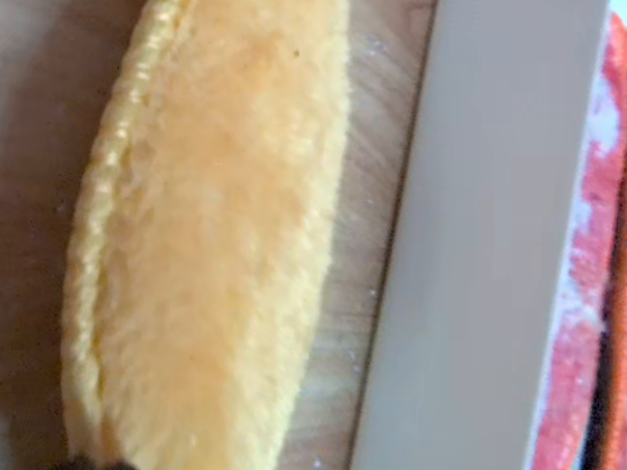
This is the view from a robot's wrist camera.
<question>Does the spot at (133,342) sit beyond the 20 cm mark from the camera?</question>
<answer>no</answer>
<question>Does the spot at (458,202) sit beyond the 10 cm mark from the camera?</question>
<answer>yes</answer>
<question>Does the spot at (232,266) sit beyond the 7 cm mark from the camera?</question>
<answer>yes</answer>
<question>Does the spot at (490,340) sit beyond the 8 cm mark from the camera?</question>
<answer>yes</answer>
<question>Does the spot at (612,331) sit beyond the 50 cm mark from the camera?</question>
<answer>no</answer>
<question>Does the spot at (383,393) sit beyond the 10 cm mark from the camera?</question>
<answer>yes</answer>
